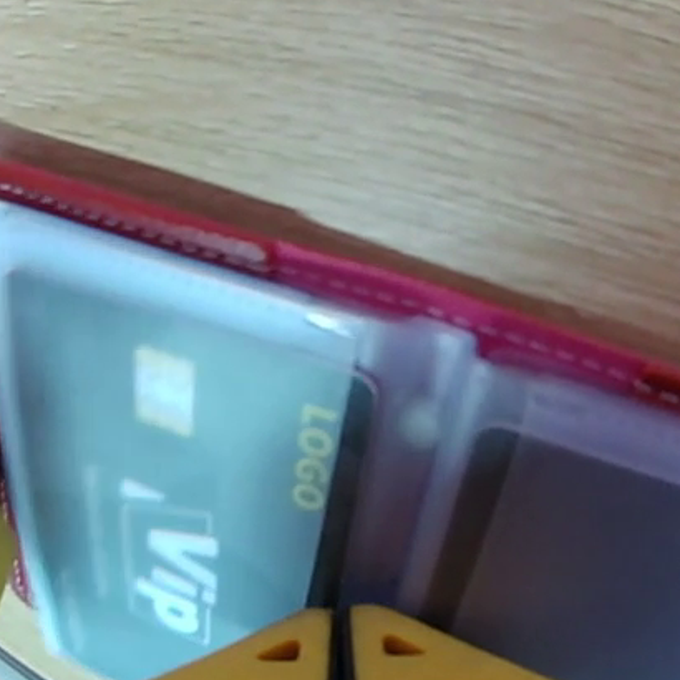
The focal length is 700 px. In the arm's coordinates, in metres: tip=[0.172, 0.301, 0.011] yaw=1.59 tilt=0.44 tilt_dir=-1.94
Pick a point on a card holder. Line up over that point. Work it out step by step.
Card holder: at (642, 377)
Going straight down, the gripper lands at: (371, 600)
Gap right in the image ≈ 0.032 m
Gap up in the image ≈ 0.044 m
Image right, in the arm's axes = (cos(yaw), sin(yaw)) = (cos(1.59), sin(1.59)) = (-0.019, 1.000)
Image up, in the arm's axes = (-sin(yaw), cos(yaw)) = (-1.000, -0.019)
Move = gap right × image right + gap up × image up = 0.032 × (-0.019, 1.000) + 0.044 × (-1.000, -0.019) = (-0.045, 0.031) m
Target = tip + move = (0.172, 0.301) + (-0.045, 0.031) = (0.127, 0.332) m
Distance to move = √((-0.045)² + 0.031²) = 0.055 m
Already lined up (within 0.02 m)? 0.055 ≥ 0.02, so no
